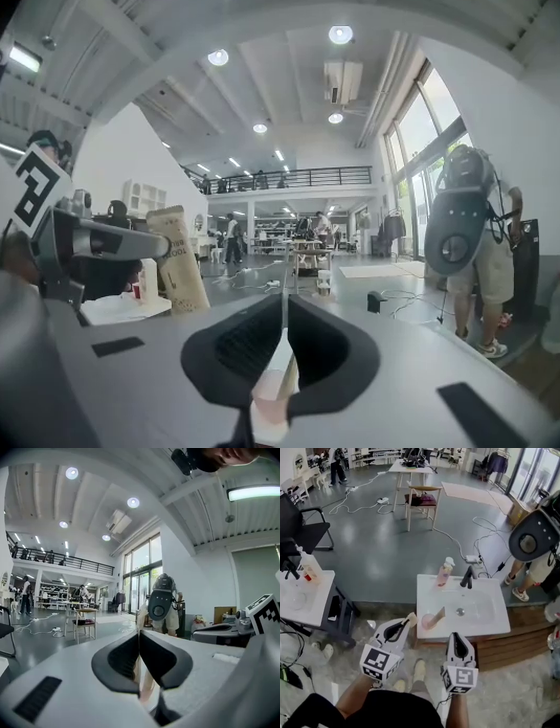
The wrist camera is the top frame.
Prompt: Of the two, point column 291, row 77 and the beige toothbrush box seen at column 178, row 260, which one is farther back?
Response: point column 291, row 77

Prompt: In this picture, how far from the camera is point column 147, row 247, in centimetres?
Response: around 13.8 centimetres

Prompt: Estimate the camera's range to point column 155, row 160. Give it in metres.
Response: around 3.043 metres

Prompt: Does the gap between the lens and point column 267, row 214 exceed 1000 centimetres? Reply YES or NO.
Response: NO

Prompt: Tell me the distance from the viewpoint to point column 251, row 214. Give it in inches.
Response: around 239.0 inches

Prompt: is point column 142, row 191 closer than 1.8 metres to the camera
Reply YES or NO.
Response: NO

